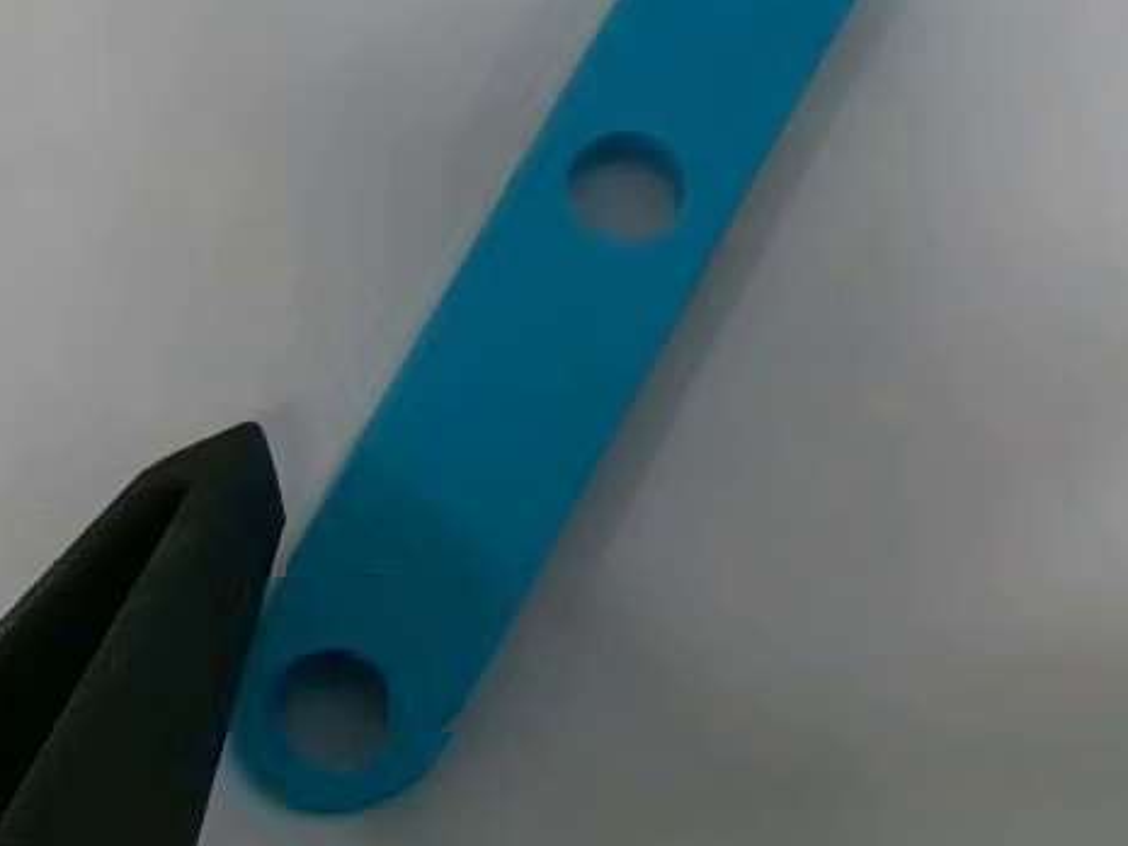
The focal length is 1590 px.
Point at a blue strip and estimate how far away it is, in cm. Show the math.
Pixel: (466, 473)
Opposite edges: (510, 184), (693, 284)
Size in pixels = sqrt((693 - 510)**2 + (284 - 184)**2) = 209 px
Physical size ~ 1.8 cm
Distance = focal length * physical size / size in pixels = 1590 * 1.8 / 209 = 13.7 cm
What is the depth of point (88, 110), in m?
0.142
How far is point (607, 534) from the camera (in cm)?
14.3
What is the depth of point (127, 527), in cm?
11.0
